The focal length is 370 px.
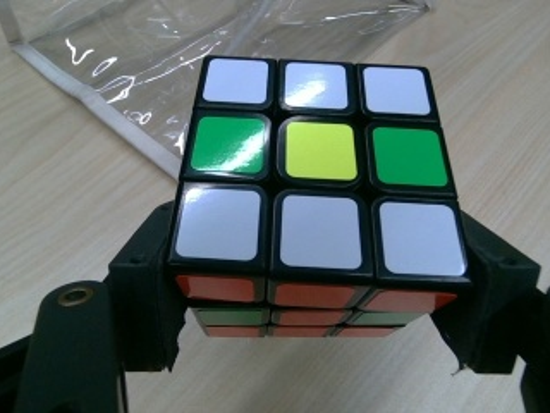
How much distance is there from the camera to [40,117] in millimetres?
233

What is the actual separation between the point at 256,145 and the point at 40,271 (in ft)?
0.509

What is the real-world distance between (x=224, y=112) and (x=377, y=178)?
38 mm

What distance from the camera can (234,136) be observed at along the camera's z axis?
83 millimetres

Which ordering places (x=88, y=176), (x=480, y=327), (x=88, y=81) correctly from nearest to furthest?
(x=480, y=327) < (x=88, y=176) < (x=88, y=81)

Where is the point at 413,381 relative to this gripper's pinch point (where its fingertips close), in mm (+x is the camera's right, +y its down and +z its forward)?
(50, 68, 45)

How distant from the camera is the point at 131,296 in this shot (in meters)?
0.069

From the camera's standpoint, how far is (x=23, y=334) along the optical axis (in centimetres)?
16.5

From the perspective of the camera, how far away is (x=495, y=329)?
70mm

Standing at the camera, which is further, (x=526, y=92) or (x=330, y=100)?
(x=526, y=92)

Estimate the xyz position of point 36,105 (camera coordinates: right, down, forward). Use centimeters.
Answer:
(-15.5, -6.6, 23.8)

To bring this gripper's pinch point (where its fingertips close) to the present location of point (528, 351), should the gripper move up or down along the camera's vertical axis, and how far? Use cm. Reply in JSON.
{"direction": "down", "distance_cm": 2.0}

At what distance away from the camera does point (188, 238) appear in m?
0.072

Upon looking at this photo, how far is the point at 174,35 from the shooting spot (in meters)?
0.277

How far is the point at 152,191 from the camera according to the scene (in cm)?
20.5

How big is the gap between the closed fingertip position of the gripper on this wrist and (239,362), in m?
0.082

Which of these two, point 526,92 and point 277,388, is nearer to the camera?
point 277,388

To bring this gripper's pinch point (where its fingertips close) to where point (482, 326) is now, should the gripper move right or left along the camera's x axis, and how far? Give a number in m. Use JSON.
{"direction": "right", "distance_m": 0.030}

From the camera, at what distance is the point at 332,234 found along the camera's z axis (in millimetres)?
73

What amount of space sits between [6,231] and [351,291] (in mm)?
196

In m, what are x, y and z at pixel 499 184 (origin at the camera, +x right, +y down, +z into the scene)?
(0.127, -0.012, 0.211)

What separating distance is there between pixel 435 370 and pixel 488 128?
0.155 metres

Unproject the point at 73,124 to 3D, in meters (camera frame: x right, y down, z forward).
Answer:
(-0.127, -0.051, 0.231)

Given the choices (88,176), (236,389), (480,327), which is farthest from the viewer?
(88,176)

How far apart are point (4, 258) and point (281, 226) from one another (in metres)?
0.177

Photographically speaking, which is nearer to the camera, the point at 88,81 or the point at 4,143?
the point at 4,143

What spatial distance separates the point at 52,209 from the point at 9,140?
2.52 inches
